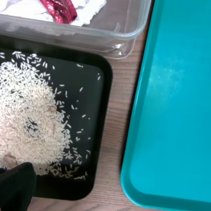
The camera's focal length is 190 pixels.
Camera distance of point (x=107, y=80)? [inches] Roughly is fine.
10 in.
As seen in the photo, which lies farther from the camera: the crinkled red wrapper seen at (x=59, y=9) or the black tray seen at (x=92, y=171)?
The black tray.
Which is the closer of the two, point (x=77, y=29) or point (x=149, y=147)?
Point (x=77, y=29).
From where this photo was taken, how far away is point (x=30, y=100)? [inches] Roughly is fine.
11 in.
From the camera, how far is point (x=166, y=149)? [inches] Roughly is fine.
11 in.
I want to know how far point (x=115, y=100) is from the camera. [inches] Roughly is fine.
11 in.
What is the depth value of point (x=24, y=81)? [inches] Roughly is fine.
11 in.
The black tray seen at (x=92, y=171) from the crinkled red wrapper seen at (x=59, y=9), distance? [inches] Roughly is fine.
9 in.
